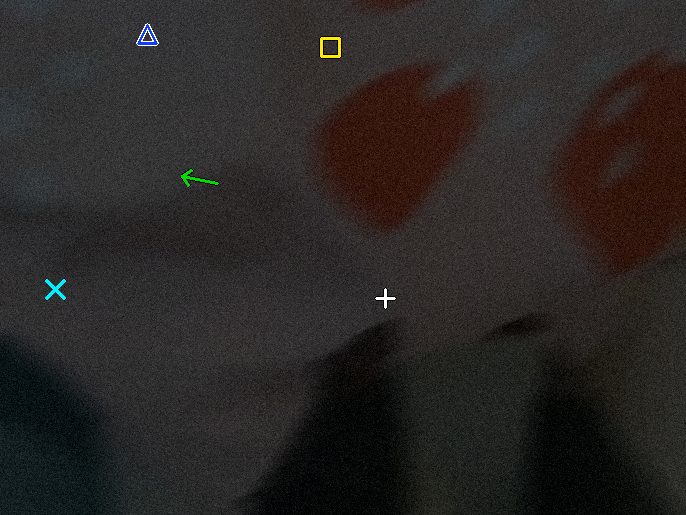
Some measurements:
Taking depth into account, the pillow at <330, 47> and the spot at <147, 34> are 0.04 m apart.
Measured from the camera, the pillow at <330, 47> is 0.19 m away.
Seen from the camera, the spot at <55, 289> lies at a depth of 0.20 m.
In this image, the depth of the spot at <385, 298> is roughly 0.21 m.
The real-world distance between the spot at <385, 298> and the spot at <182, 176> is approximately 0.06 m.
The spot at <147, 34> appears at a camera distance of 0.18 m.
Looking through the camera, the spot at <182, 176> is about 0.19 m away.
